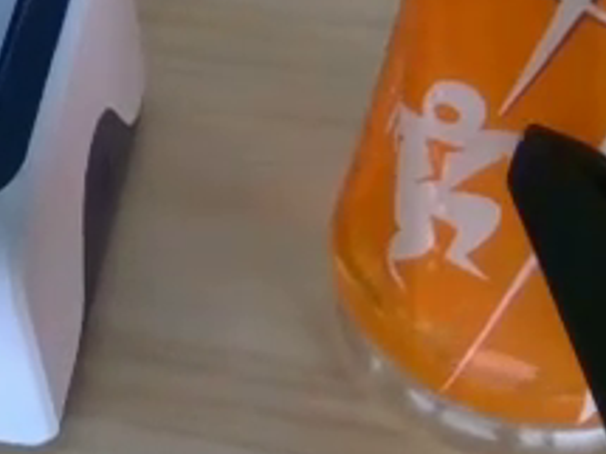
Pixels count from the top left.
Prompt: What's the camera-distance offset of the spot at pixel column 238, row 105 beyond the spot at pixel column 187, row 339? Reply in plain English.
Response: Around 49 mm, I think.

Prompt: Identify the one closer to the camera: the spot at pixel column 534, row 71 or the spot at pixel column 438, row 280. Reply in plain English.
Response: The spot at pixel column 534, row 71, it seems.

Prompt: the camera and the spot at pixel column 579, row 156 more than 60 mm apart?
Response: yes

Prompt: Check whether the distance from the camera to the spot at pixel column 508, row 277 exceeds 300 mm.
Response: no

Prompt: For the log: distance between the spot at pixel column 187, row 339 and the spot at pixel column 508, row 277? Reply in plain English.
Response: They're about 73 mm apart.

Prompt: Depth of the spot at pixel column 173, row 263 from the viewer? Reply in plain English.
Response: Roughly 213 mm from the viewpoint.

